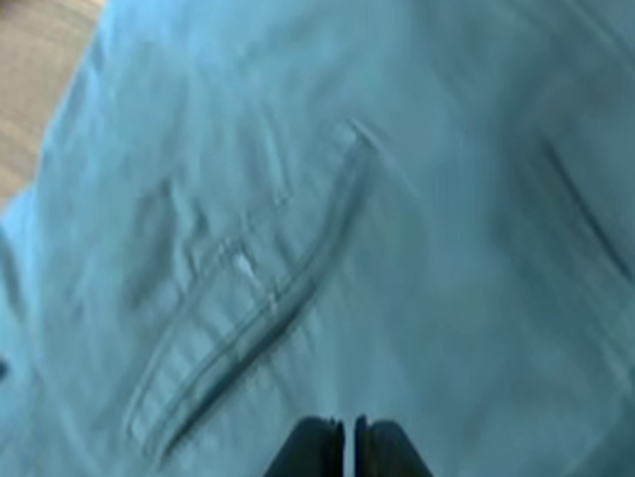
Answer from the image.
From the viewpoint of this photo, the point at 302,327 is 23.7cm away.
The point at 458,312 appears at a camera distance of 21.2cm.
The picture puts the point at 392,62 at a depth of 22.5cm.
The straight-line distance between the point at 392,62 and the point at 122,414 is 14.4cm.
